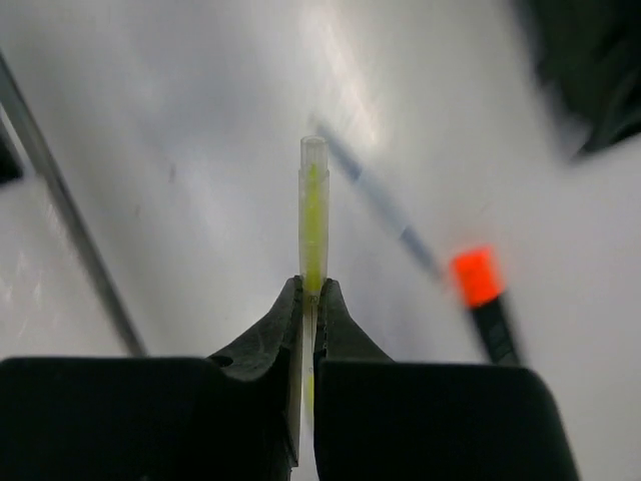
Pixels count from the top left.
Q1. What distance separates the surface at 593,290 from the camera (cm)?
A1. About 27.2cm from the camera.

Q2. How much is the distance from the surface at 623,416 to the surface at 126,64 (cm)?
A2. Just about 44.0cm.

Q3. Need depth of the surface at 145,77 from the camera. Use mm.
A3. Looks like 275mm.

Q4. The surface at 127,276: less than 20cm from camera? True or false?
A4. false

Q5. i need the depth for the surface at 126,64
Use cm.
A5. The surface at 126,64 sits about 27.5cm away.

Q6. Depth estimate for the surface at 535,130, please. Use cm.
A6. Looks like 25.7cm.

